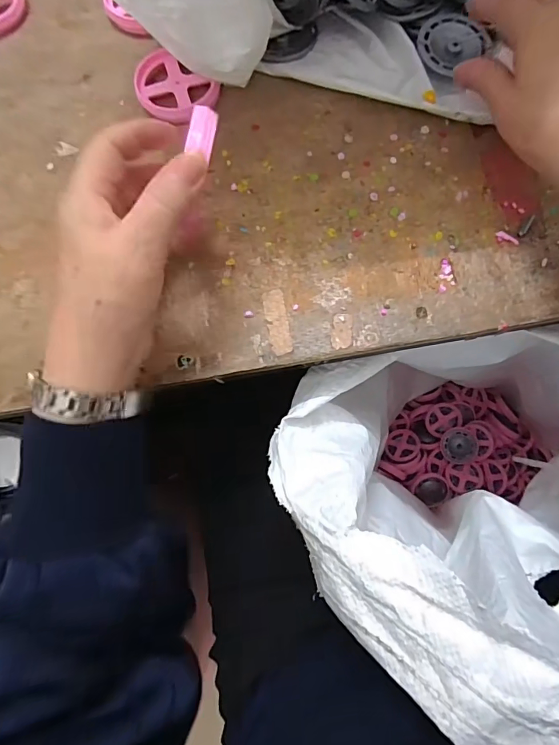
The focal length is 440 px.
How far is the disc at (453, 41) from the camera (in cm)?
35.1
